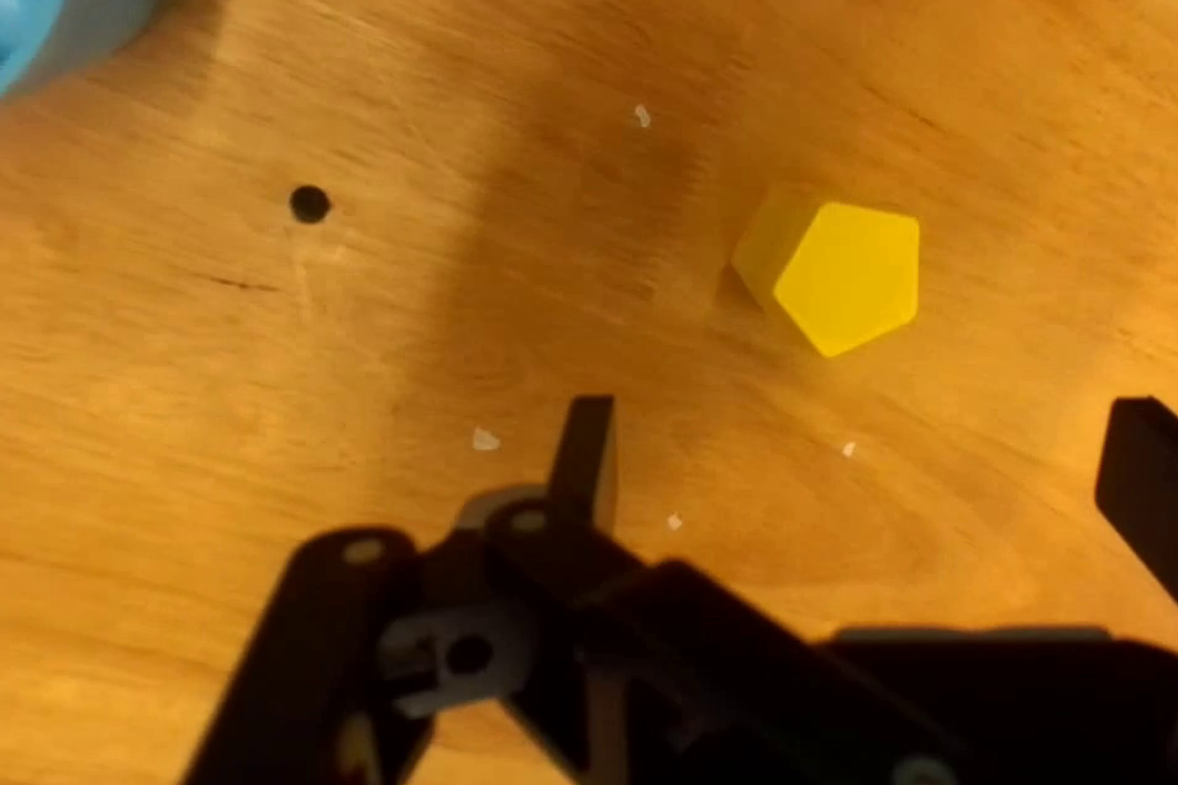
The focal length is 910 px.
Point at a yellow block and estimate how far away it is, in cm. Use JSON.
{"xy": [852, 275], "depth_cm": 22.4}
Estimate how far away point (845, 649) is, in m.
0.093
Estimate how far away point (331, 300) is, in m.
0.238
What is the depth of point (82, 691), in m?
0.251
